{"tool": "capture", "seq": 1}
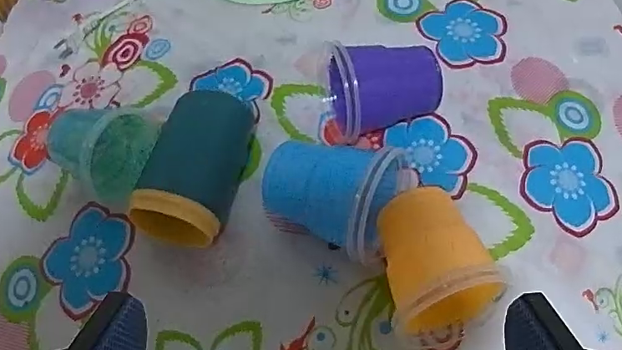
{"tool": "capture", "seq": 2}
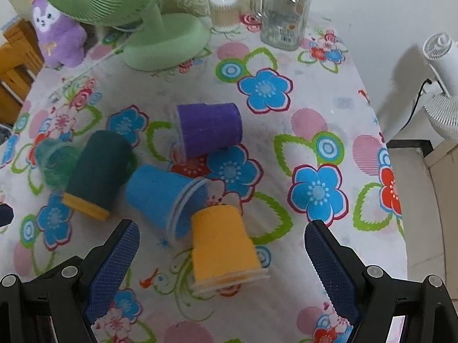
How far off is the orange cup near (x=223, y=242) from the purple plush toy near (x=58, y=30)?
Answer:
50 cm.
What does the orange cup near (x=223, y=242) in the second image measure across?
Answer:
6 cm.
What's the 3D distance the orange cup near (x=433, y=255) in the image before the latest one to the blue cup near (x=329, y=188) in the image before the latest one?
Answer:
8 cm.
